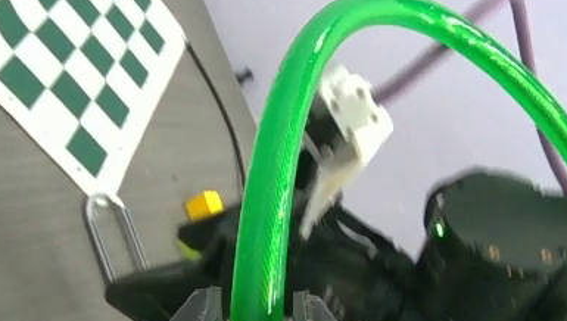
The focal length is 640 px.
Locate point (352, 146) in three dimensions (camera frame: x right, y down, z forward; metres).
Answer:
(0.031, -0.006, 0.294)

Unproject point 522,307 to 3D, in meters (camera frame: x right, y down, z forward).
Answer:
(0.104, 0.064, 0.276)

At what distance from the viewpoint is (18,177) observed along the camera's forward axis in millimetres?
447

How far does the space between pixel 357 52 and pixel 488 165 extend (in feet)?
0.728

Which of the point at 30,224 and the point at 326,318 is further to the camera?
the point at 30,224

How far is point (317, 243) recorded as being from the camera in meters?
0.324

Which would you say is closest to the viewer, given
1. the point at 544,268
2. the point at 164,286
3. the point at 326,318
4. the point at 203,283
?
the point at 326,318

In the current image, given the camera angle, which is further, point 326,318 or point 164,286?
point 164,286

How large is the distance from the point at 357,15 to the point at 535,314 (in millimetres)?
192

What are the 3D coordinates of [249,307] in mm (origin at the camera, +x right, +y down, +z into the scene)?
(-7, 29, 125)

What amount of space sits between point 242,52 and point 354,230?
0.603 metres

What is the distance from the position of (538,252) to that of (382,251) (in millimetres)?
92

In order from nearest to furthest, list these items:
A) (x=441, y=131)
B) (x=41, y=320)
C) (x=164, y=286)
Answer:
(x=164, y=286) → (x=41, y=320) → (x=441, y=131)

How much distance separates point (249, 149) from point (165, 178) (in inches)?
8.12

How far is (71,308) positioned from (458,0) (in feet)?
1.949

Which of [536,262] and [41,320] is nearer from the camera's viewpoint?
[536,262]

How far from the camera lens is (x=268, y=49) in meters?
0.892

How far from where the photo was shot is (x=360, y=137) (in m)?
0.293

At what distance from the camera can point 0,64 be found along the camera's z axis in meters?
0.481

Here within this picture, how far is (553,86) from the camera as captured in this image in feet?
2.519

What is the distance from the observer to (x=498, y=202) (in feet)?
0.899

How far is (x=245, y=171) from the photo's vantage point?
757 mm

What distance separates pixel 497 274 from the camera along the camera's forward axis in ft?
0.850
